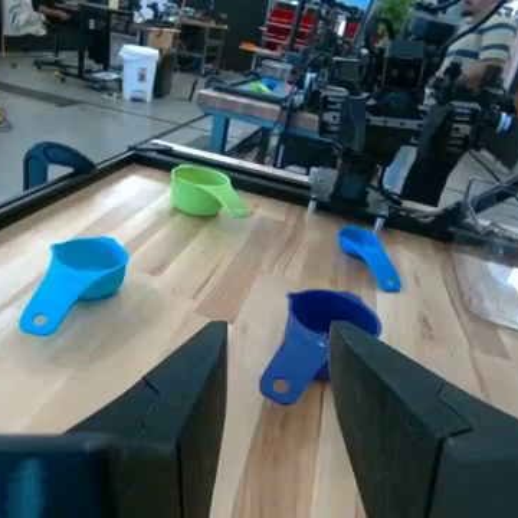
Input: Let's figure out how wide the green cup located at <205, 194> is. Give it in millimeters. Format: JSON
Output: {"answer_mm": 88}
Input: Camera distance of the green cup located at <205, 194>, in millimeters? Format: JSON
Output: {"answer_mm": 614}
